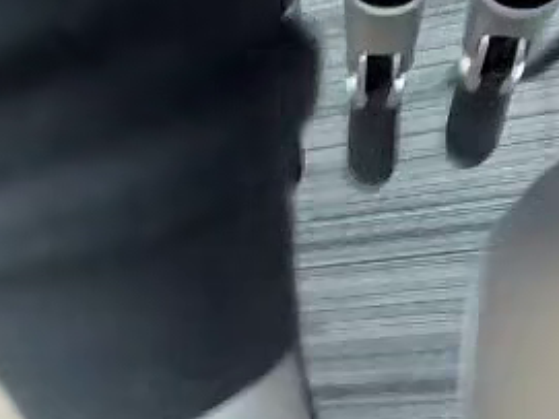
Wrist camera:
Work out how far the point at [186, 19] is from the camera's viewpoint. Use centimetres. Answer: 4.9 cm.
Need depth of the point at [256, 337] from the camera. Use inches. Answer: 2.7 in.
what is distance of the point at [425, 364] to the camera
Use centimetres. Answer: 59.0 cm.
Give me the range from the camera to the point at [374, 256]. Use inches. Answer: 24.7 in.
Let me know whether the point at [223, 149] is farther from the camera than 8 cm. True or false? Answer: False.
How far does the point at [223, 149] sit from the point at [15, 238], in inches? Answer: 0.7 in.
